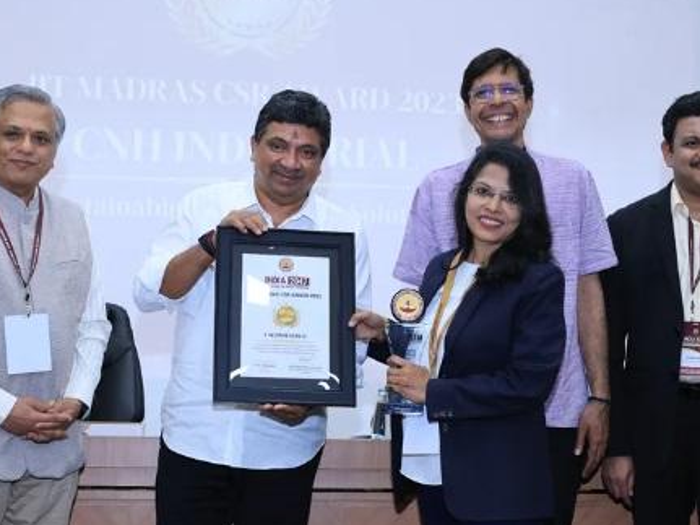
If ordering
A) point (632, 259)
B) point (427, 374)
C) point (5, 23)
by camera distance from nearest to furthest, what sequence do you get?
point (427, 374), point (632, 259), point (5, 23)

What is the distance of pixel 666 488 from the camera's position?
9.02ft

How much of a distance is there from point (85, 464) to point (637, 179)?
9.89 ft

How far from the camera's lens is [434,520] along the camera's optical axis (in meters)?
2.36

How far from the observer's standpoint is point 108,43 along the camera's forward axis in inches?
184

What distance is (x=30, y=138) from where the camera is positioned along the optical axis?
2570 millimetres

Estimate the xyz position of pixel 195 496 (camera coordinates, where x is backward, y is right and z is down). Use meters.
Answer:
(-2.47, -0.33, 0.51)

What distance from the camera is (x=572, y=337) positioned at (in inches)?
109

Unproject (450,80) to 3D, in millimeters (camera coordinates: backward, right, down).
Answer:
(-4864, 428, -773)

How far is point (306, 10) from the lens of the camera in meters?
4.80

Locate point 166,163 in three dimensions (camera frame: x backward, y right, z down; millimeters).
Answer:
(-4692, -754, -407)

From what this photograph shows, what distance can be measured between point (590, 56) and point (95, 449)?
2978 millimetres

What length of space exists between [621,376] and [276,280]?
3.11ft

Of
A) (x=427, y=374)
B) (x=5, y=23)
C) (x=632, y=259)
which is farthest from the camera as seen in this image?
(x=5, y=23)

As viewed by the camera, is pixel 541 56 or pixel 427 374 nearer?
pixel 427 374

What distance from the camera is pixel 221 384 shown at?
236 cm

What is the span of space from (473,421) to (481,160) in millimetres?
554

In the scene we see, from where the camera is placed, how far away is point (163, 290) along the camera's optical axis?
254 cm

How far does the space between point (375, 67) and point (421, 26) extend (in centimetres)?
26

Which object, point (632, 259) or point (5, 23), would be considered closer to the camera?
point (632, 259)

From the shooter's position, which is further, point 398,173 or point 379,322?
point 398,173

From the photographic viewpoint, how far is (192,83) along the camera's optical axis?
472 centimetres

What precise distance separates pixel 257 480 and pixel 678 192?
52.8 inches
